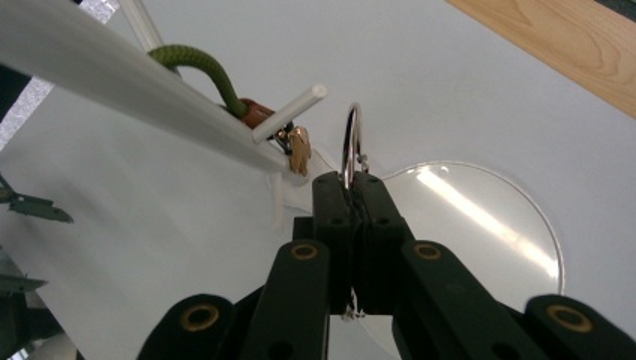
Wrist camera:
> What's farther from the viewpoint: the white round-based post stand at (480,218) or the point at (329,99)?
the point at (329,99)
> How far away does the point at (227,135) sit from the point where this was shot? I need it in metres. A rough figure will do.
0.15 metres
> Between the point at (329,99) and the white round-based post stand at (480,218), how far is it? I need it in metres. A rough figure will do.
0.17 metres
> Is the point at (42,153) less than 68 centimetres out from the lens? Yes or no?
yes
